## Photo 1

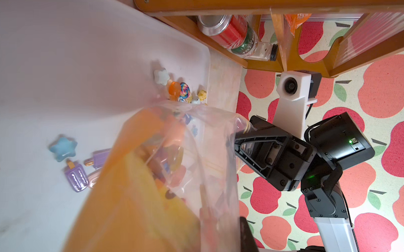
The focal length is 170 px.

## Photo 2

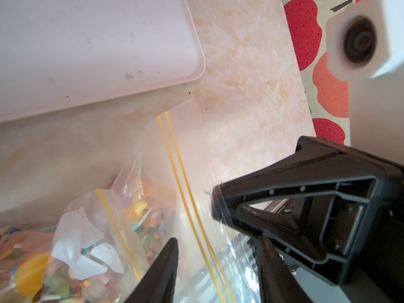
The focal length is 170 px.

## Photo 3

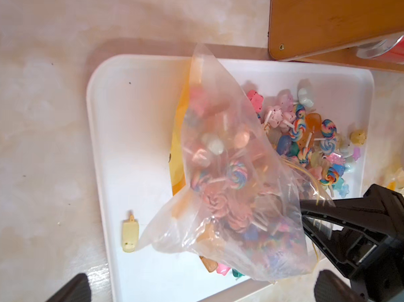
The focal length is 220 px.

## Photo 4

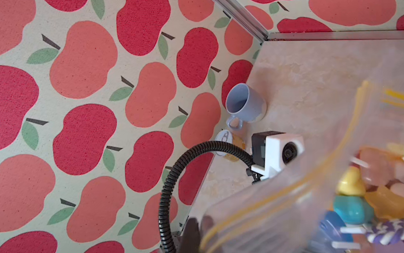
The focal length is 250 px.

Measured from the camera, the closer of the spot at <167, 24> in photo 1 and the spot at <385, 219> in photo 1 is the spot at <167, 24> in photo 1.
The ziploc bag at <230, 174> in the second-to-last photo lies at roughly 16.4cm from the camera.
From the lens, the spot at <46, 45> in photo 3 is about 16.7cm away.
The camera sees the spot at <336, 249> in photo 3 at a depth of 20.9cm.
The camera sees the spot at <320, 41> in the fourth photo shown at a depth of 66.1cm.
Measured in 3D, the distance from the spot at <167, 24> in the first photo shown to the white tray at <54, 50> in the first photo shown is 13.7cm.
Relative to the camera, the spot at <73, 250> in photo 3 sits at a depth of 19.7cm.
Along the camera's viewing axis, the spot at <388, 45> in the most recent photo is 53.2cm out.
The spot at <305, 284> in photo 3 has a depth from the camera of 36.3cm.
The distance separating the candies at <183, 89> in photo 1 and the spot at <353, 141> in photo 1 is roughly 26.0cm.
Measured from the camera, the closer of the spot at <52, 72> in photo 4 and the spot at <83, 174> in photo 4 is the spot at <52, 72> in photo 4.
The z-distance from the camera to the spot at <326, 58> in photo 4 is 63.2cm.
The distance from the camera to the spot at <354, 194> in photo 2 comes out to 7.8cm.
